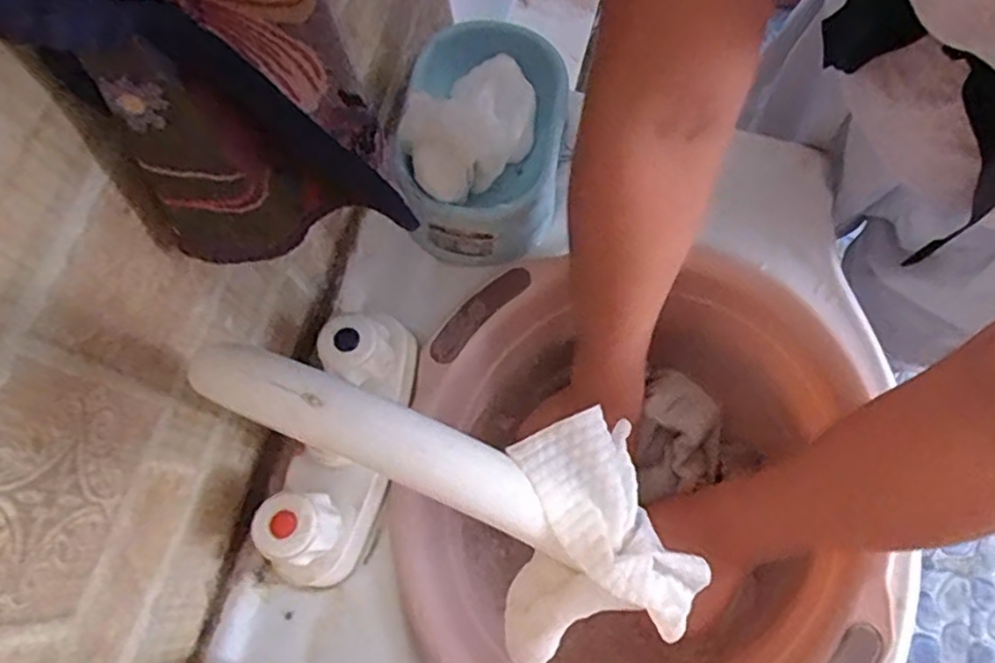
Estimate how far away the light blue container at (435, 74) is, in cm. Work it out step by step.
Edges: (480, 20), (480, 266)
Actual size ~ 17.4 cm
Size in the image = 266 - 20 = 246 px
Focal length ~ 680 px
Depth = focal length * actual size / size in the image = 680 * 17.4 / 246 = 48.1 cm
